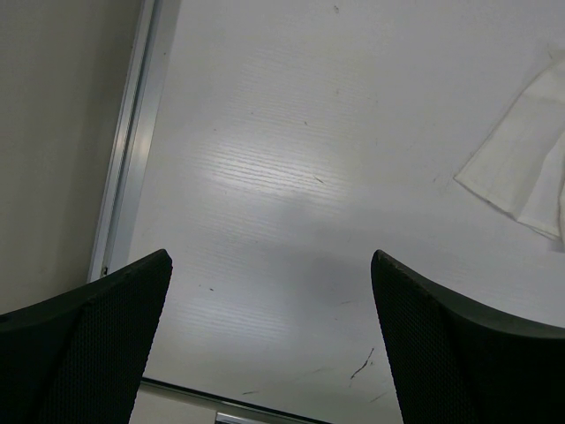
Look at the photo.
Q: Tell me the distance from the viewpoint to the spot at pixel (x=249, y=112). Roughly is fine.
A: About 14 inches
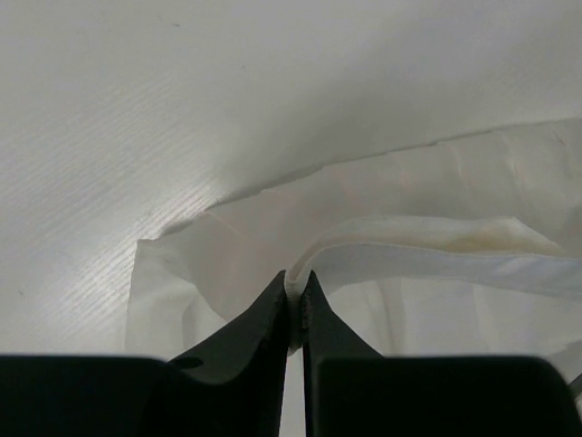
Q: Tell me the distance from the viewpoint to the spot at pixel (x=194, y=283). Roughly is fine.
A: About 12 inches
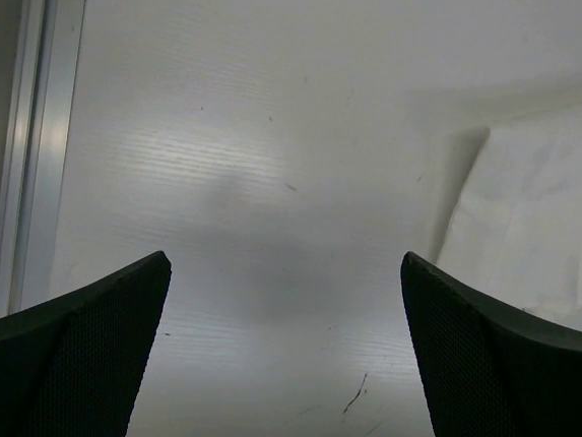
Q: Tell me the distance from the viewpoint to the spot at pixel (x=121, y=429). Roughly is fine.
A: About 4 inches
